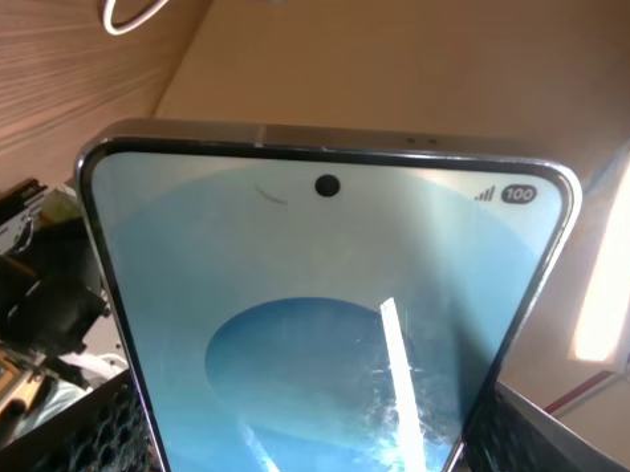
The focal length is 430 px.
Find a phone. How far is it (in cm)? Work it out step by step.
Pixel: (328, 257)
Opposite edges: (110, 296), (526, 313)
Apparent size = √((526 − 110)² + (313 − 296)²) = 416 px
Actual size ≈ 7.4 cm
Distance = focal length × actual size ÷ apparent size = 430 × 7.4 ÷ 416 = 7.6 cm
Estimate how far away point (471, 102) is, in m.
0.816
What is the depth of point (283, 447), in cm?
10.1
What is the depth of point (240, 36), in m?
0.792
